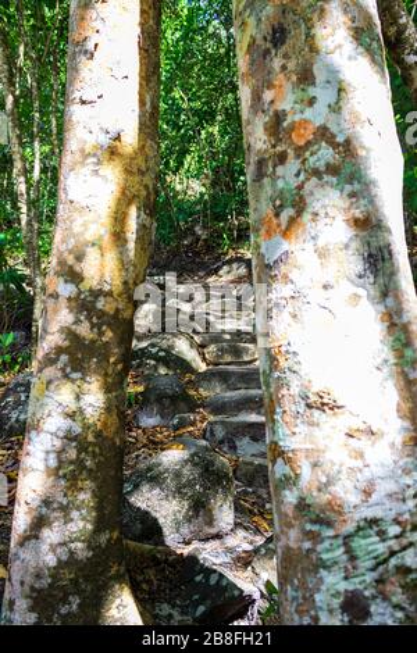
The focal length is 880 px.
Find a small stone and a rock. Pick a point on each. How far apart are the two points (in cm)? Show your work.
Small stone: at (180, 498), depth ≈ 475.3 cm
Rock: at (184, 588), depth ≈ 428.7 cm
Offset in the image plane ≈ 35.1 cm
Depth offset = 475.3 - 428.7 = 46.6 cm
Straight-line distance = √(offset in the image plane² + depth offset²) = √(35.1² + 46.6²) = 58.3 cm
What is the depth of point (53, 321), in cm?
371.7
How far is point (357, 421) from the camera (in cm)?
296.5
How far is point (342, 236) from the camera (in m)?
3.030
